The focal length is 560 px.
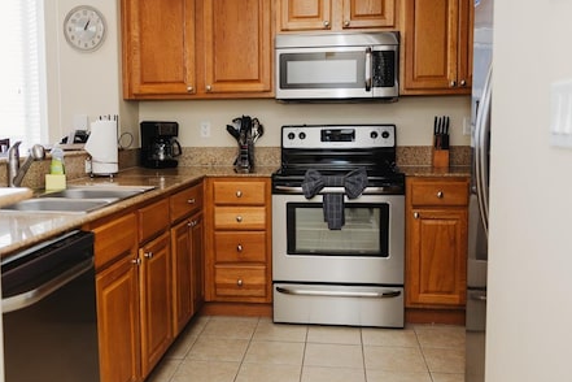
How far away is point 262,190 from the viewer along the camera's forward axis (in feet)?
10.8

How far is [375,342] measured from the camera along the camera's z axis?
121 inches

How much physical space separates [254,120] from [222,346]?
157 cm

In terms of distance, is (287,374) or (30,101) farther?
(30,101)

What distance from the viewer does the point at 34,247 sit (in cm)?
144

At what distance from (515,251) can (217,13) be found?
277 centimetres

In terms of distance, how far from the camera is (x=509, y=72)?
1.20 meters

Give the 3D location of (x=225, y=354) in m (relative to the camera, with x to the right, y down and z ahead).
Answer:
(-0.31, 0.83, 2.86)

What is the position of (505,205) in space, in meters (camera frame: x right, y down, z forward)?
(0.48, 0.03, 1.25)

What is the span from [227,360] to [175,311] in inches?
14.0

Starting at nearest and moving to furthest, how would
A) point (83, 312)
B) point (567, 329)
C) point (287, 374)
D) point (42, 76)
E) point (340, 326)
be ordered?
point (567, 329) < point (83, 312) < point (287, 374) < point (340, 326) < point (42, 76)

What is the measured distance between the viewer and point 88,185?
270 cm

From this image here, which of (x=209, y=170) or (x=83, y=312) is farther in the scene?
(x=209, y=170)

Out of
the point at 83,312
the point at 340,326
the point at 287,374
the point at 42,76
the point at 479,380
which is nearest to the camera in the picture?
the point at 83,312

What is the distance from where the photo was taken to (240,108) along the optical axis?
12.6ft

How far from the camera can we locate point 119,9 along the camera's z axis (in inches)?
138

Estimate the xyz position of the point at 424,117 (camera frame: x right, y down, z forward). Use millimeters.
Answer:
(915, -487, 3742)

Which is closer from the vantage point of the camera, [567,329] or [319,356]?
[567,329]

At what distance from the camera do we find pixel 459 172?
10.8 feet

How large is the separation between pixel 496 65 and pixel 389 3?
226cm

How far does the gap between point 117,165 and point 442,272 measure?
6.42ft

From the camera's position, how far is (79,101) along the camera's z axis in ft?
11.7

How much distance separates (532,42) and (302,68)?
95.4 inches
